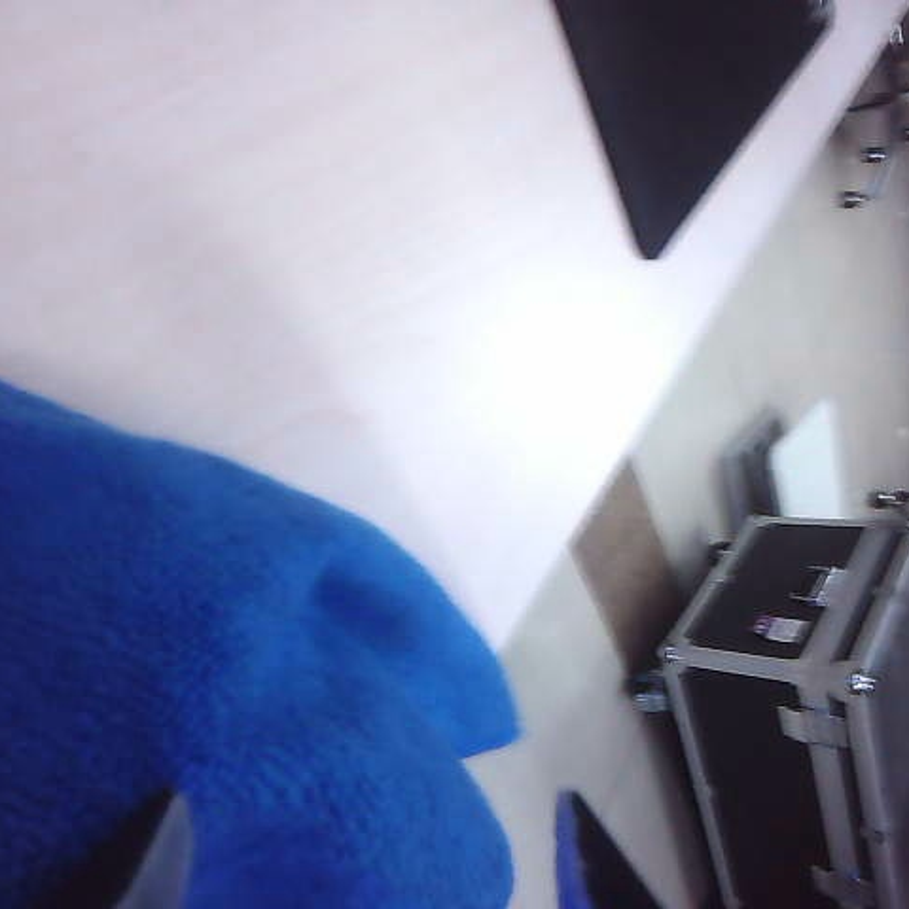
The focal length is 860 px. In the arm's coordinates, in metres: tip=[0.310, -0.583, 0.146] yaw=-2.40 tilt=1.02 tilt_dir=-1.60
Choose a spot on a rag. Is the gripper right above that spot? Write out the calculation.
Rag: pixel (114, 642)
Going straight down, the gripper lands at: (186, 754)
Gap right in the image ~ -0.007 m
Gap up in the image ~ 0.015 m
Image right, in the arm's axes = (cos(yaw), sin(yaw)) = (cos(-2.40), sin(-2.40)) = (-0.737, -0.675)
Image up, in the arm's axes = (-sin(yaw), cos(yaw)) = (0.675, -0.737)
Move = gap right * image right + gap up * image up = -0.007 * (-0.737, -0.675) + 0.015 * (0.675, -0.737) = (0.015, -0.006) m
Target = tip + move = (0.310, -0.583) + (0.015, -0.006) = (0.325, -0.589) m
Distance to move = sqrt(0.015**2 + (-0.006)**2) = 0.016 m
Lined up (within 0.02 m)? 0.016 < 0.02, so yes
